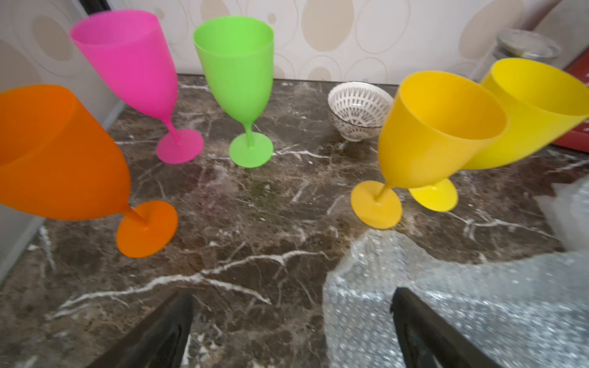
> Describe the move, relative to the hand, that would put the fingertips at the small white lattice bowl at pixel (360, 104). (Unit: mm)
129 mm right, 39 mm up and 341 mm forward
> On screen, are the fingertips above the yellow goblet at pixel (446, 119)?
no
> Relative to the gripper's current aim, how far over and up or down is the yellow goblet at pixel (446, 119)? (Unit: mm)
150 mm right and 50 mm up
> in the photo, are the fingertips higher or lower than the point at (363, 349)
higher
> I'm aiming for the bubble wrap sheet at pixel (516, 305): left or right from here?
right
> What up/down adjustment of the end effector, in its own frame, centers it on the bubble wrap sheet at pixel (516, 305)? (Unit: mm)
140 mm down
